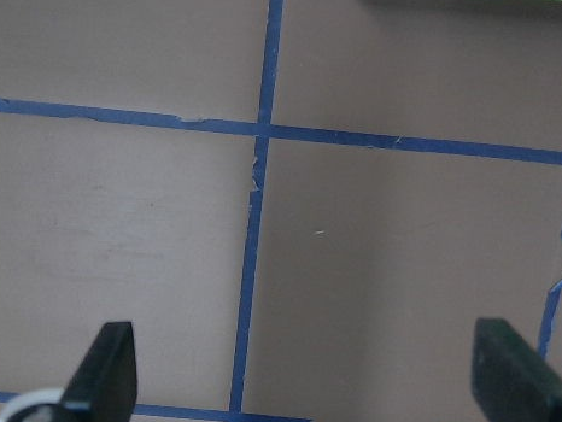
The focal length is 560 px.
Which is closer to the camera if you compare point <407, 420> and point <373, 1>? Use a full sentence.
Between point <407, 420> and point <373, 1>, the lens is nearest to point <373, 1>.
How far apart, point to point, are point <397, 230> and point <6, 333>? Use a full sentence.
The estimated distance from point <6, 333> to point <397, 230> is 12.5 inches.
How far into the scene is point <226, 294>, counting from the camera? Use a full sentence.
The distance from the camera to point <226, 294> comes out to 17.4 inches.
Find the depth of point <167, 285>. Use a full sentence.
From the lens, point <167, 285> is about 17.2 inches away.
